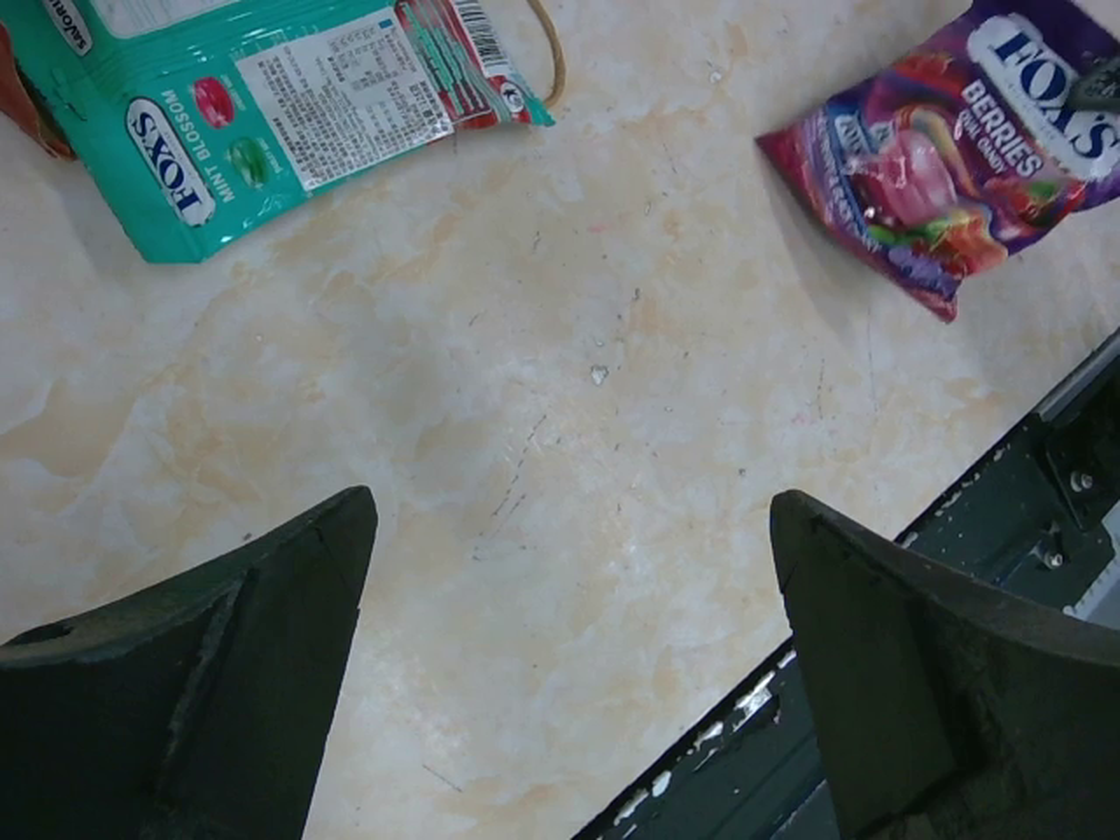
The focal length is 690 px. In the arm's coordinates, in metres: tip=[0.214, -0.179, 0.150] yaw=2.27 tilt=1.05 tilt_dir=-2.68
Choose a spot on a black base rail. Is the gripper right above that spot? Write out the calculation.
Black base rail: at (998, 560)
Where the gripper would land: (449, 509)
Error right in the picture ~ 0.331 m
Error up in the picture ~ -0.031 m
Picture right, in the arm's axes = (cos(yaw), sin(yaw)) = (cos(2.27), sin(2.27)) = (-0.644, 0.765)
Picture up, in the arm's axes = (-sin(yaw), cos(yaw)) = (-0.765, -0.644)
Move = error right * picture right + error up * picture up = 0.331 * (-0.644, 0.765) + (-0.031) * (-0.765, -0.644) = (-0.189, 0.273) m
Goal = tip + move = (0.214, -0.179) + (-0.189, 0.273) = (0.025, 0.094) m
Length of the move = sqrt((-0.189)**2 + 0.273**2) = 0.332 m
Lined up (within 0.02 m)? 0.332 >= 0.02, so no
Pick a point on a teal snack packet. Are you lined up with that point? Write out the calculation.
Teal snack packet: at (265, 105)
Where the gripper would land: (449, 509)
Error right in the picture ~ -0.074 m
Error up in the picture ~ 0.137 m
Picture right, in the arm's axes = (cos(yaw), sin(yaw)) = (cos(2.27), sin(2.27)) = (-0.644, 0.765)
Picture up, in the arm's axes = (-sin(yaw), cos(yaw)) = (-0.765, -0.644)
Move = error right * picture right + error up * picture up = -0.074 * (-0.644, 0.765) + 0.137 * (-0.765, -0.644) = (-0.057, -0.145) m
Goal = tip + move = (0.214, -0.179) + (-0.057, -0.145) = (0.157, -0.324) m
Length of the move = sqrt((-0.057)**2 + (-0.145)**2) = 0.156 m
Lined up (within 0.02 m)? 0.156 >= 0.02, so no
